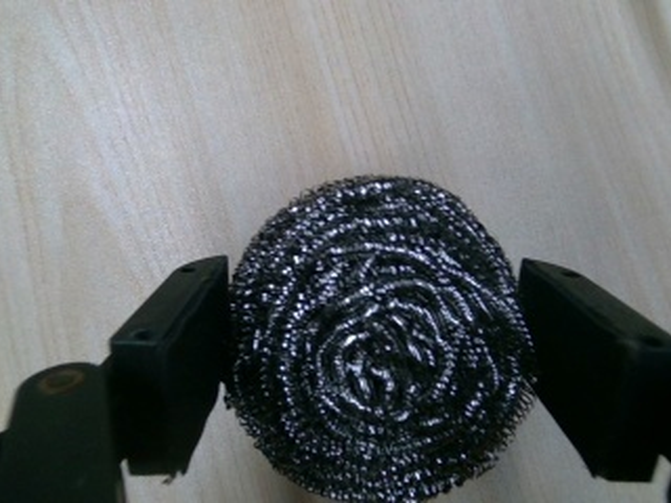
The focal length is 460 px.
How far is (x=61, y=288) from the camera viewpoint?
0.12m

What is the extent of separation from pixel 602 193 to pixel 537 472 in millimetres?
72

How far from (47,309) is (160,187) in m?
0.04

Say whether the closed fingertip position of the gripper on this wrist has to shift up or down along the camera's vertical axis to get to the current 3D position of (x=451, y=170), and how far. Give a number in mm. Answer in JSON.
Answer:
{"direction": "up", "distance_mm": 27}

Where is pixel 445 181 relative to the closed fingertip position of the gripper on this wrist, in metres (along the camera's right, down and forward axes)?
(0.021, -0.024, 0.002)

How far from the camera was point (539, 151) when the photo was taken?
115mm

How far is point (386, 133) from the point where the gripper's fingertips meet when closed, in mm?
37

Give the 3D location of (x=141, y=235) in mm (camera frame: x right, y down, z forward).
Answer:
(-49, -4, 115)

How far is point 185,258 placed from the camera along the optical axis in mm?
115

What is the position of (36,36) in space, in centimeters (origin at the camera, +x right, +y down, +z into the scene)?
(-7.7, -5.6, 11.5)

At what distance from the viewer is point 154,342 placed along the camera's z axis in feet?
0.21

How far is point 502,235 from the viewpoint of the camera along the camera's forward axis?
0.377ft

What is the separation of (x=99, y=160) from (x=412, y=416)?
3.86 inches

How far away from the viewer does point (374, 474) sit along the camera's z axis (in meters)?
0.07

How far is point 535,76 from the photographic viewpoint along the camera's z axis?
11.5cm

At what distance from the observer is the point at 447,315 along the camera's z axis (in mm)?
68

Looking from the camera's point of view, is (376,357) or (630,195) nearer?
(376,357)

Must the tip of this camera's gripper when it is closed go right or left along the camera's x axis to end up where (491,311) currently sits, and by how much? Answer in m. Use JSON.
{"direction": "right", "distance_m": 0.017}

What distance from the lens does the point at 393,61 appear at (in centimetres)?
11.5

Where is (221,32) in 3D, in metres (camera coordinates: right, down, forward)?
(-0.029, -0.056, 0.116)

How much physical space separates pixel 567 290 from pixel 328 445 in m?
0.05

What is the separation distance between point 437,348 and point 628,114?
0.295 feet

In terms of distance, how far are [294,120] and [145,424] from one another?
0.08 meters

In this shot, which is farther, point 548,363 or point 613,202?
point 613,202

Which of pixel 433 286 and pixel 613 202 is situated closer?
pixel 433 286
